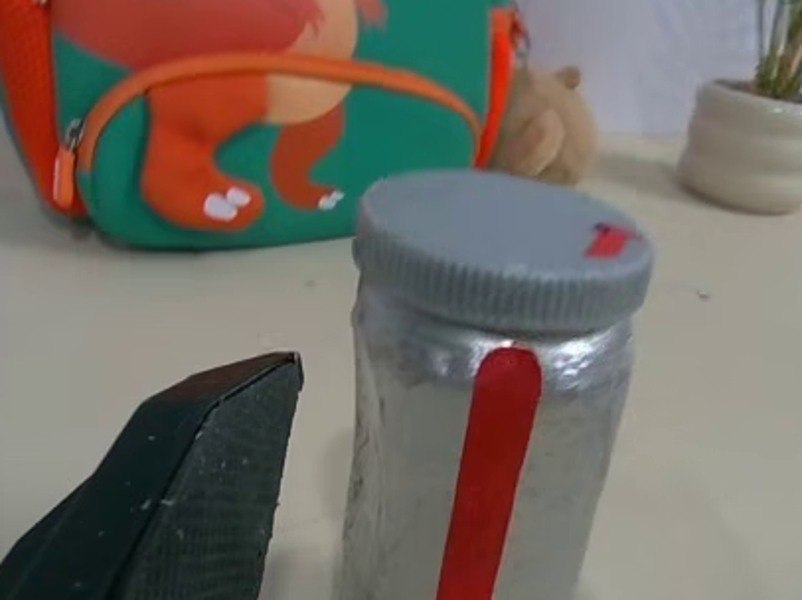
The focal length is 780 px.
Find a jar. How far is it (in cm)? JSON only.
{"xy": [481, 533], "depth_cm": 12.5}
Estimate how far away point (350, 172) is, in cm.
37.4
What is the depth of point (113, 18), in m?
0.32
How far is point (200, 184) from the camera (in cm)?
33.2
